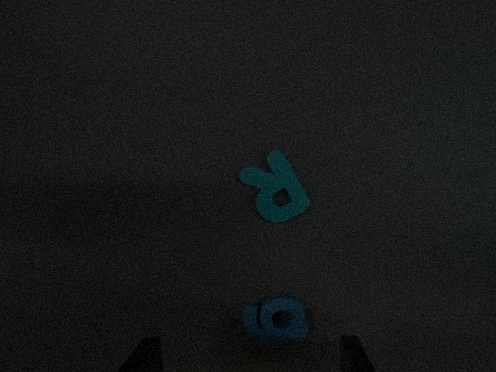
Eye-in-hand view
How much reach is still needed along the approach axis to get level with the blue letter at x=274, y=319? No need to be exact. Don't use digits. Three centimetres.
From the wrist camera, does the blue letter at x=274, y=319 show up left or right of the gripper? Right.
